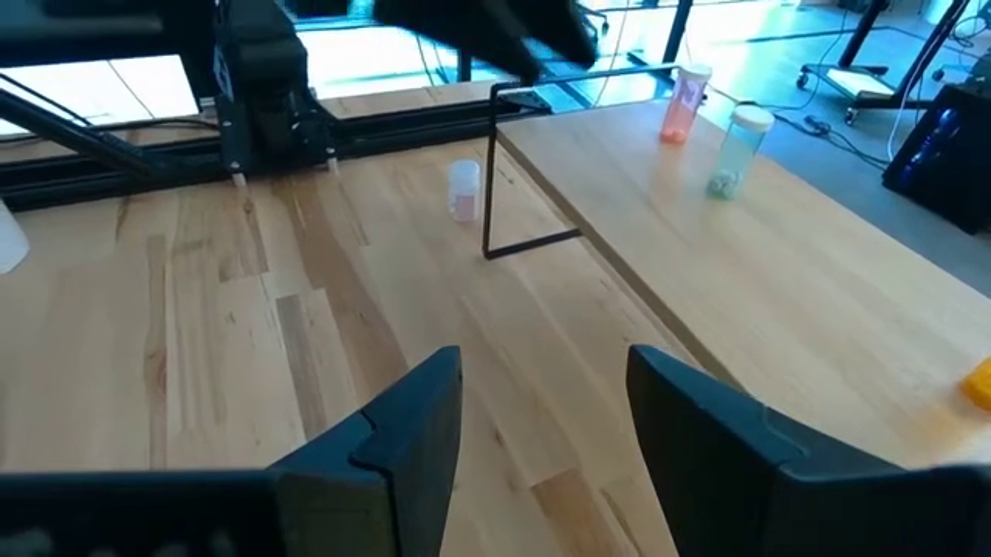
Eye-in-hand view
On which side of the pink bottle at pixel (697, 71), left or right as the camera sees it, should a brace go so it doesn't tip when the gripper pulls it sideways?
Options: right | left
left
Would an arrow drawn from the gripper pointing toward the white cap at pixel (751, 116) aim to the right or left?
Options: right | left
right
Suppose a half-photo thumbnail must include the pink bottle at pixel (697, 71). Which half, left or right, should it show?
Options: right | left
right
